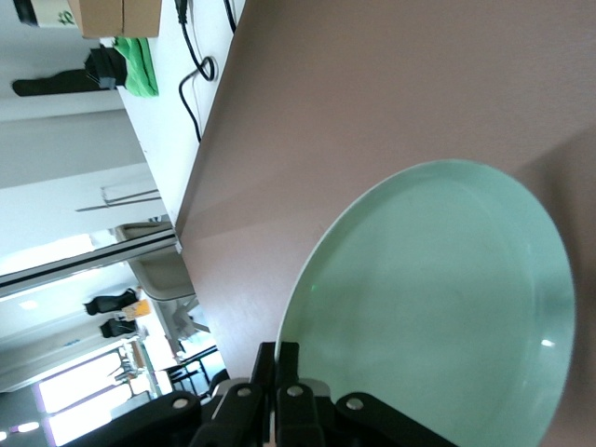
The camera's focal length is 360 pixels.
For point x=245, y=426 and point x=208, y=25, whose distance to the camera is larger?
point x=208, y=25
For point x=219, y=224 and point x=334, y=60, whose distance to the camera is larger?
point x=219, y=224
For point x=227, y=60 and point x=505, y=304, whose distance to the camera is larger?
point x=227, y=60
